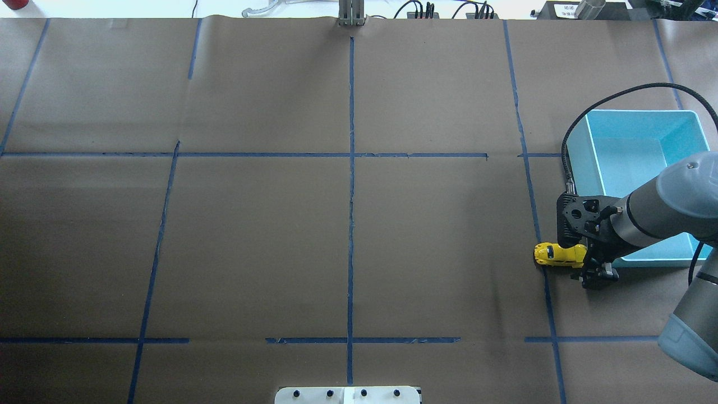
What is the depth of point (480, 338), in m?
0.76
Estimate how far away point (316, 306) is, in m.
0.78
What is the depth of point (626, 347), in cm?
75.8
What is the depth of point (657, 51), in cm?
101.6
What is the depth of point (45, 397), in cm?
71.0
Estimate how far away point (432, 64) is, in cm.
98.8
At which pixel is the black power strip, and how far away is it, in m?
(486, 13), 1.133 m
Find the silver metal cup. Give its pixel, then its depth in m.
(585, 9), 1.073 m
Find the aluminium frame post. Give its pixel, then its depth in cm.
(351, 13), 99.3 cm
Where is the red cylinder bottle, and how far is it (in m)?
(14, 4), 1.163 m
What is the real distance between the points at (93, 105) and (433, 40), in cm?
85.2
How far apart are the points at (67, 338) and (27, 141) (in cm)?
46.8
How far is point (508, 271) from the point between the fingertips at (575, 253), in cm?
13.1
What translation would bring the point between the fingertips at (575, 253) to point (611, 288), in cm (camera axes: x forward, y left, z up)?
6.8, -11.0, -8.1
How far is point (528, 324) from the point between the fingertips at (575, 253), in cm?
16.4
